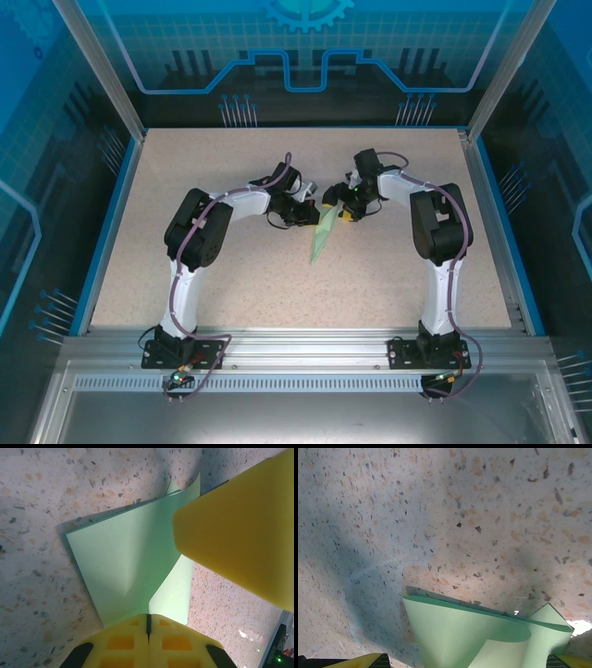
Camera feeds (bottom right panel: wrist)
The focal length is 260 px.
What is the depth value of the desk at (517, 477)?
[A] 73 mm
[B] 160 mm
[A]
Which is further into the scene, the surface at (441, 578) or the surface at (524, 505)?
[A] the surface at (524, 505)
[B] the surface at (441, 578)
[B]
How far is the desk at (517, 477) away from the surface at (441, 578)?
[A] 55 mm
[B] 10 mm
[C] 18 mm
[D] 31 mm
[A]
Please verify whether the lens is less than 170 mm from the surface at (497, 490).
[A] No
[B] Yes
[B]
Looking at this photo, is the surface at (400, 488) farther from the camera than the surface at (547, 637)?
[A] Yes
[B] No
[A]
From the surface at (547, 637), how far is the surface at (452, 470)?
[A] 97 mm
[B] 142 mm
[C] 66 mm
[C]
